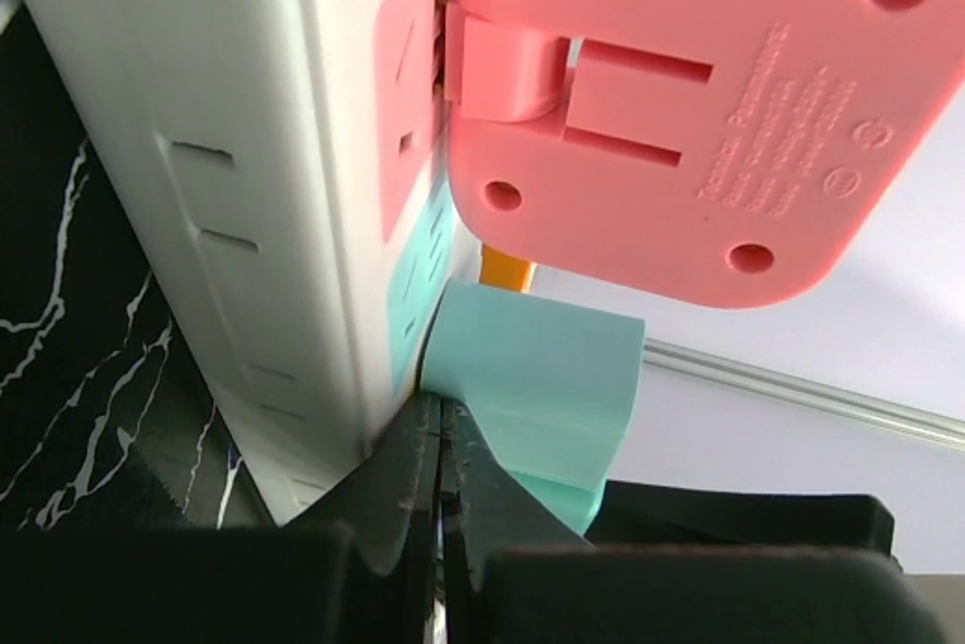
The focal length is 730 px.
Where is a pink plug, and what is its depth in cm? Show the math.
Location: (724, 64)
Edge pixels: (448, 93), (954, 93)
Size in pixels = 954 - 448 = 506 px
Actual size: about 5.4 cm
Distance from the camera = focal length * actual size / size in pixels = 730 * 5.4 / 506 = 7.8 cm
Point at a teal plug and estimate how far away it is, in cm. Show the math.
Location: (529, 379)
Edge pixels: (422, 380), (626, 431)
Size in pixels = sqrt((626 - 422)^2 + (431 - 380)^2) = 210 px
Actual size: about 4.0 cm
Distance from the camera = focal length * actual size / size in pixels = 730 * 4.0 / 210 = 13.9 cm
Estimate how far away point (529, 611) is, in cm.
3.2
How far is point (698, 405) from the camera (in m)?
0.975
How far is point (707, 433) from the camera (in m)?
0.957
